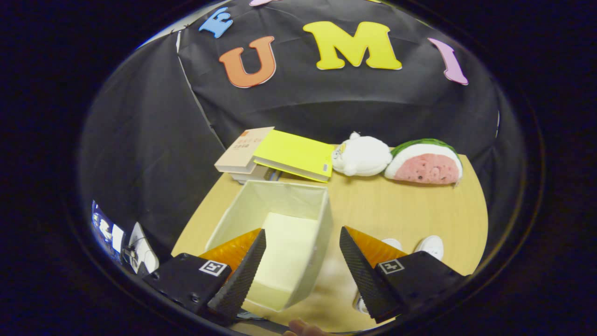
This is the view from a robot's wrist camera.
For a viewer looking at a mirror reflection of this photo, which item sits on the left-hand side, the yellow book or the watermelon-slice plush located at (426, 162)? the watermelon-slice plush
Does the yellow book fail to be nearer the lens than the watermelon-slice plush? yes
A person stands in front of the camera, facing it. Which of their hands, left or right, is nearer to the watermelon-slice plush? left
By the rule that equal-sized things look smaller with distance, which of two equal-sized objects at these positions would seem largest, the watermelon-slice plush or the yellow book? the watermelon-slice plush
